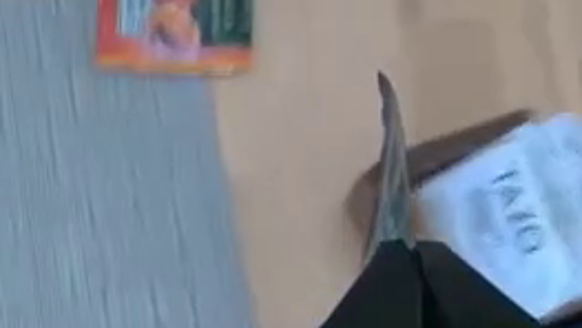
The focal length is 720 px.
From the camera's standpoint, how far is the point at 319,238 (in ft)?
1.082

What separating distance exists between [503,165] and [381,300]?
201mm

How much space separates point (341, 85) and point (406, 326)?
0.280m

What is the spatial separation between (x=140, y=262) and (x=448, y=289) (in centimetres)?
25.4

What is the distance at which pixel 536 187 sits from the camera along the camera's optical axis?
10.47 inches

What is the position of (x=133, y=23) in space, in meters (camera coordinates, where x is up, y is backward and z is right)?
(0.068, -0.355, -0.075)

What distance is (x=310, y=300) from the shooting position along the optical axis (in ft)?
1.058

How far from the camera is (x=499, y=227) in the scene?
0.882ft

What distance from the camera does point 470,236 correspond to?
0.274 metres

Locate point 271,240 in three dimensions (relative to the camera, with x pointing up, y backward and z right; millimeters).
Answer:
(-35, -329, -8)

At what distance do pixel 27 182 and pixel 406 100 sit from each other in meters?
0.180

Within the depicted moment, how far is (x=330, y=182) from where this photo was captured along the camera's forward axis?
0.337 meters

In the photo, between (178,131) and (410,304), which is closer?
(410,304)

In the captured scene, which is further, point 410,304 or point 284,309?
point 284,309

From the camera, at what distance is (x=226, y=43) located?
0.354 meters

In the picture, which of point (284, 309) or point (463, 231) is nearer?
point (463, 231)

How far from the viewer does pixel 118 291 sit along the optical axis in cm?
32.0

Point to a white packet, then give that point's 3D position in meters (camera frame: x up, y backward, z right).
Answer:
(545, 216), at (-0.020, -0.263, 0.096)
